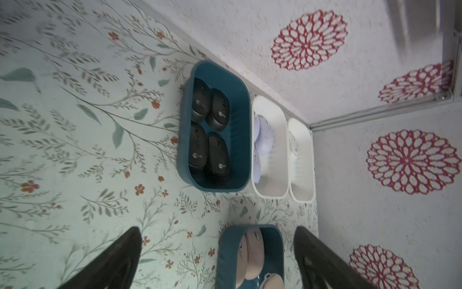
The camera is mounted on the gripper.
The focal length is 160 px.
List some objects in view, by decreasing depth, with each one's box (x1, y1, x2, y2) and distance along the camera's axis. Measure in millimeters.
1. white plastic bin: [287, 118, 315, 203], 567 mm
2. white plastic bin: [245, 95, 289, 199], 477 mm
3. white computer mouse: [255, 115, 274, 157], 471 mm
4. white computer mouse: [253, 112, 260, 142], 452 mm
5. white computer mouse: [253, 148, 261, 184], 410 mm
6. blue plastic bin: [177, 61, 252, 192], 405 mm
7. white computer mouse: [245, 228, 264, 280], 375 mm
8. black computer mouse: [206, 89, 230, 131], 373 mm
9. black computer mouse: [206, 133, 230, 180], 350 mm
10. black computer mouse: [192, 78, 211, 123], 348 mm
11. white computer mouse: [236, 234, 248, 288], 340 mm
12. blue plastic bin: [216, 224, 284, 289], 336 mm
13. black computer mouse: [188, 123, 209, 172], 325 mm

